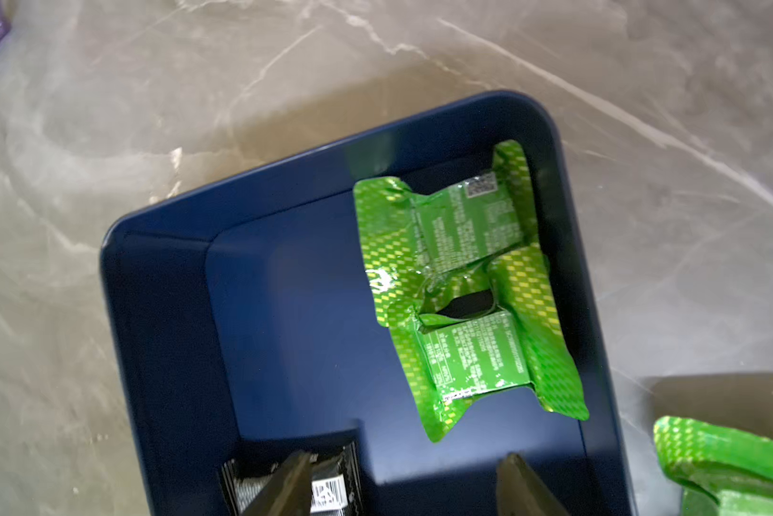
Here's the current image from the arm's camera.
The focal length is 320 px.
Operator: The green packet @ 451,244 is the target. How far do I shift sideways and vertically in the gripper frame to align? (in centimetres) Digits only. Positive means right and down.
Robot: 2.4, -3.8
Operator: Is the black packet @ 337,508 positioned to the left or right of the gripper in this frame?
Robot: left
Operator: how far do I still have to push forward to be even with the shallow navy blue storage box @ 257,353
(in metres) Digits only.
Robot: 0.087
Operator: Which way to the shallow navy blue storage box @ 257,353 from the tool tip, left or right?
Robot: left
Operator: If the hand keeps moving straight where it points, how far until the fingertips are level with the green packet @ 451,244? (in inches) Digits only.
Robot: 3.1
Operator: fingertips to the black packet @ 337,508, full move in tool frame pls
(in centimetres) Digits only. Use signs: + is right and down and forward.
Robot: -3.1, 8.0, 3.7
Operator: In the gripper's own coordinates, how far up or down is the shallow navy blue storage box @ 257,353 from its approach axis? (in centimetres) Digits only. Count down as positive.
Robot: 2.7
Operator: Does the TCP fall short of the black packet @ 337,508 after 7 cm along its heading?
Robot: No.
